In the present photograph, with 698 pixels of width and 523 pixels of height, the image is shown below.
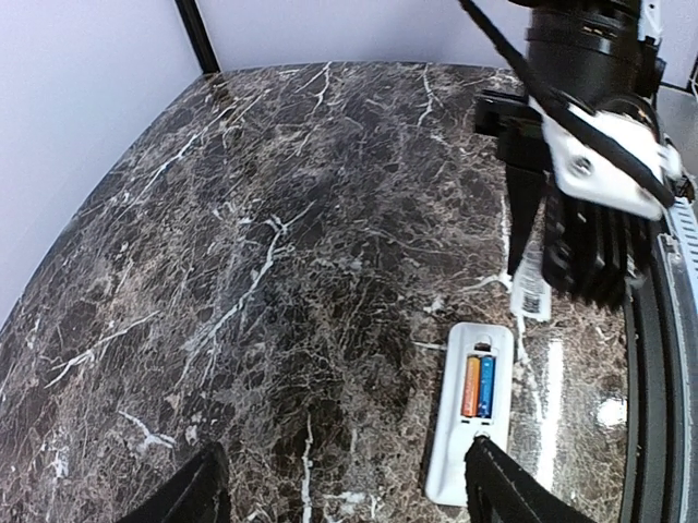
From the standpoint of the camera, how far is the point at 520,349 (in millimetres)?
260

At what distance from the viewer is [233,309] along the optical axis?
12.82 inches

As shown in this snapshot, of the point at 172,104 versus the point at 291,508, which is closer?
the point at 291,508

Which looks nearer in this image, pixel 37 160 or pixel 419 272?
pixel 419 272

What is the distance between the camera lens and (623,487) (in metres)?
0.178

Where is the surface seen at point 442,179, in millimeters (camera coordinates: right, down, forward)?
(108, -88, 379)

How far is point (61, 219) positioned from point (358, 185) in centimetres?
47.8

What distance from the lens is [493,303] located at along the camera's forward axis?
0.287 meters

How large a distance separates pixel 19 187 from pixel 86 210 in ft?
0.392

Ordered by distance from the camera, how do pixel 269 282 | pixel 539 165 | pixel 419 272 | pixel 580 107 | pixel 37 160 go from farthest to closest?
pixel 37 160 → pixel 269 282 → pixel 419 272 → pixel 539 165 → pixel 580 107

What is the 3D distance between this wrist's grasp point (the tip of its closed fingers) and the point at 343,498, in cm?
16.5

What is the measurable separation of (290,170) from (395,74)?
0.263 m

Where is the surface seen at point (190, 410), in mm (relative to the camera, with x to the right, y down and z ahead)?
(-123, 121, 274)

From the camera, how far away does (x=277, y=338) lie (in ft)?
0.991

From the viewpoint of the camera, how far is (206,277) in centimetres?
35.4

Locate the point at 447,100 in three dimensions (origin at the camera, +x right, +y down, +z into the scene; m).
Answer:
(0.149, -0.225, 0.471)

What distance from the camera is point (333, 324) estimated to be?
30.2 cm

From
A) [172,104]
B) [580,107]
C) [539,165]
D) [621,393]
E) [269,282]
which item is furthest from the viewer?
[172,104]

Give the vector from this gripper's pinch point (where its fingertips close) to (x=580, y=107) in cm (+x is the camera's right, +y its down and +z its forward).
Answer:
(8.2, -10.9, 1.2)

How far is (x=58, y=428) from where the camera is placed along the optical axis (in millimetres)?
273

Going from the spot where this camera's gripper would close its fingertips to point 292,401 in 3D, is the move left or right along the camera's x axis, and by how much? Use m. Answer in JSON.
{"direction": "left", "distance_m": 0.038}

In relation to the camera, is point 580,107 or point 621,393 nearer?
point 580,107

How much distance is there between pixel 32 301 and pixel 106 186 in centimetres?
21.3

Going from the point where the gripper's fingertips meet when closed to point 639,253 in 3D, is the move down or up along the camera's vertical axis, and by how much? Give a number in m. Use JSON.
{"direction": "up", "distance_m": 0.057}

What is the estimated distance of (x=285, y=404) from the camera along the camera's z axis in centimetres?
26.7

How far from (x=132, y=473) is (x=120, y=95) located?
2.014 ft

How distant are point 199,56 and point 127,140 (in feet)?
0.931
